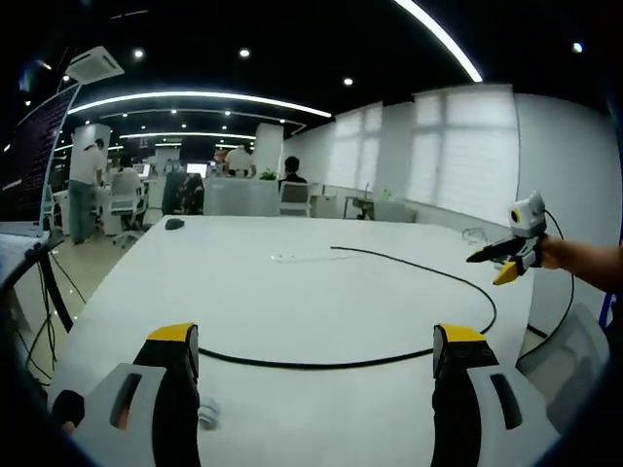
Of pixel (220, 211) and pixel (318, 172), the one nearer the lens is pixel (220, 211).
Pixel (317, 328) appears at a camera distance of 0.3 m.
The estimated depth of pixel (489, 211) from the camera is 1.8 m.
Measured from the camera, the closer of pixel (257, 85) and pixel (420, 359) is pixel (420, 359).
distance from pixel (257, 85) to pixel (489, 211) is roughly 4.6 m
